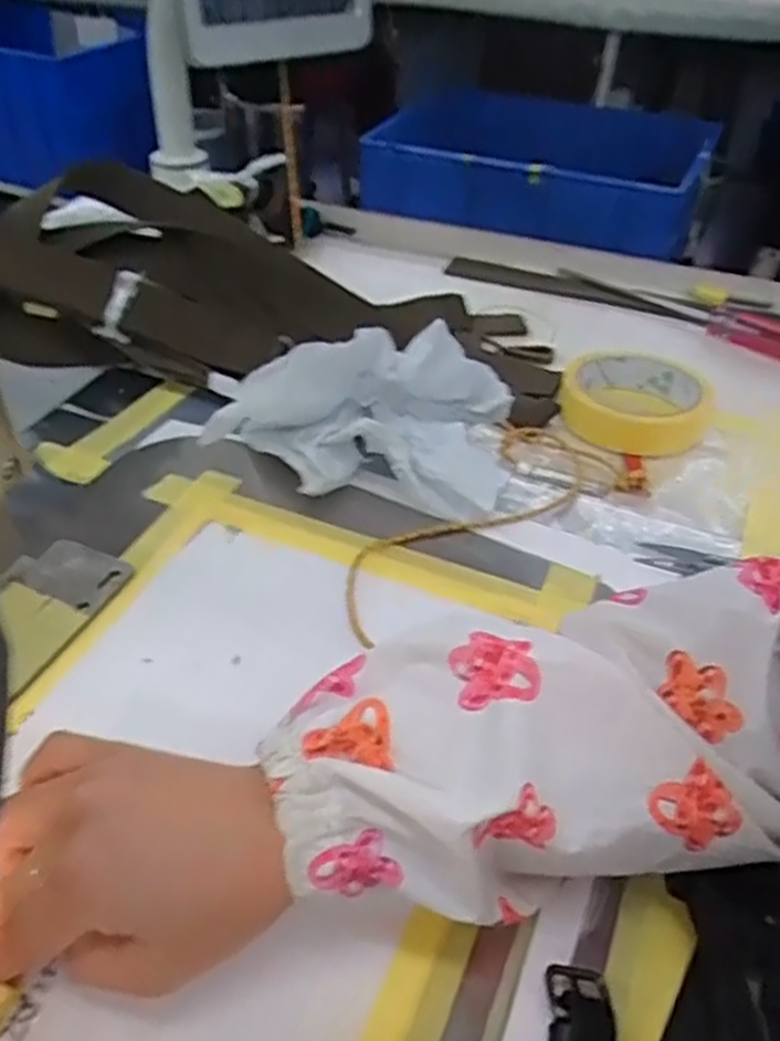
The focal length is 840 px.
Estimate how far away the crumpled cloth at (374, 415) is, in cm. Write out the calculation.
Opposite edges: (204, 424), (507, 474)
Actual size ~ 17.4 cm
Size in pixels = sqrt((507 - 204)**2 + (474 - 424)**2) = 307 px
Distance = focal length * actual size / size in pixels = 840 * 17.4 / 307 = 47.6 cm
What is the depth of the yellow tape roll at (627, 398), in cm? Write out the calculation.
Opposite edges: (559, 393), (712, 415)
Actual size ~ 10.4 cm
Size in pixels = sqrt((712 - 559)**2 + (415 - 393)**2) = 155 px
Distance = focal length * actual size / size in pixels = 840 * 10.4 / 155 = 56.4 cm
